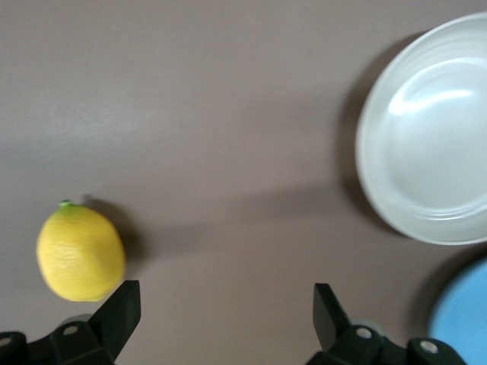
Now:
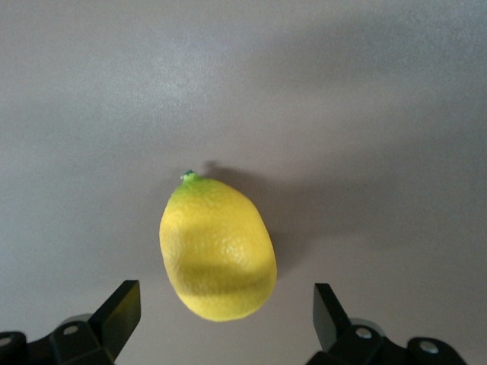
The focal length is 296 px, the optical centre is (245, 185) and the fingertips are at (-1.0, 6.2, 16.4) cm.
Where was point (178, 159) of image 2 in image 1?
[63, 191]
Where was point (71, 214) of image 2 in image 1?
out of view
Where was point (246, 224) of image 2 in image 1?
[96, 234]
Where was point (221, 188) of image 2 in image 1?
[85, 212]
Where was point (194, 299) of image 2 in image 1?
[57, 285]
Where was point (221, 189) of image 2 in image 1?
[85, 212]
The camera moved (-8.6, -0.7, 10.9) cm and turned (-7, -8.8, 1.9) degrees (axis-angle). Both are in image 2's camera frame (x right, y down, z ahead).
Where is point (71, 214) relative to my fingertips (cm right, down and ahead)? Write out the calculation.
Match in image 1: out of view, so can't triangulate
Depth by eye ≈ 21.8 cm
Right of the camera ≈ -13.0 cm
Down from the camera ≈ 2.1 cm
Offset = (right, down, depth) - fingertips = (-13.0, 2.1, 21.8) - (-1.0, 6.2, 16.4) = (-12.0, -4.1, 5.4) cm
Would the fingertips close on that exact spot? no
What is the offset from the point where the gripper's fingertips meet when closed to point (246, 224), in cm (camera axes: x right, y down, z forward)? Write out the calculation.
Match in image 1: (96, 234)
Lens distortion: small
Corrected for the turn = (96, 234) rotated by (7, 8.8, -1.9) degrees = (152, 199)
Shift in x = 152 - 246 = -94 px
Pixels from centre = 152 - 245 = -93 px
Depth = (focal length · move right - pixels from centre · move ahead) / shift = (296 · (-8.6) - (-93) · 10.9) / (-94) = (-2545.6 - (-1013.7)) / (-94) = -1531.9 / (-94) = 16.3 cm
Right of the camera = (x - centre x) · depth / focal length = (246 - 245) · 16.3 / 296 = 0.1 cm
Down from the camera = (y - centre y) · depth / focal length = (224 - 185) · 16.3 / 296 = 2.1 cm
Offset = (right, down, depth) - fingertips = (0.1, 2.1, 16.3) - (-1.0, 6.2, 16.4) = (1.1, -4.1, -0.1) cm
Would the fingertips close on that exact spot? no
